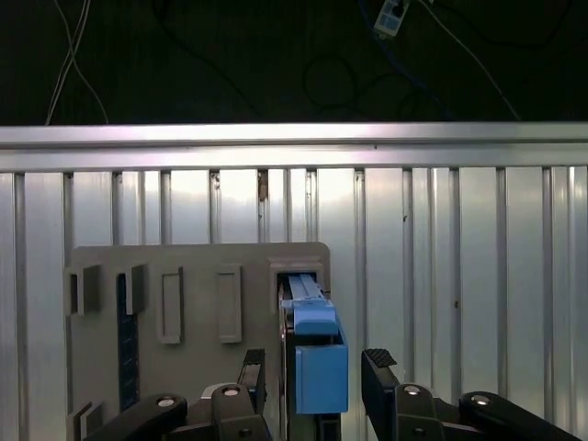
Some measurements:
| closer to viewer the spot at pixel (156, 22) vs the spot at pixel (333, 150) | spot at pixel (333, 150) |
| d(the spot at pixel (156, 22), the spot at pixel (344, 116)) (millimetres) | 650 |
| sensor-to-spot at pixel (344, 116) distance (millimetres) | 1125 |
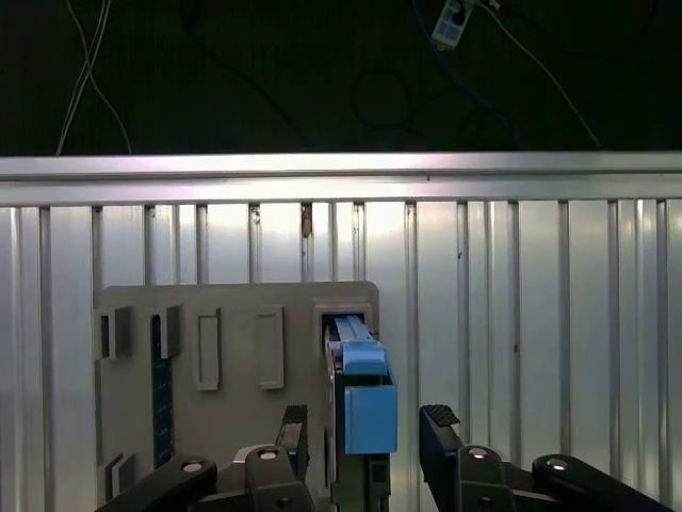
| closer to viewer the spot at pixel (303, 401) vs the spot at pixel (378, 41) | spot at pixel (303, 401) |
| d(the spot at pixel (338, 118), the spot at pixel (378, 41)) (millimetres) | 239 |
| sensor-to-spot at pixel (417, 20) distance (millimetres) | 1140 |
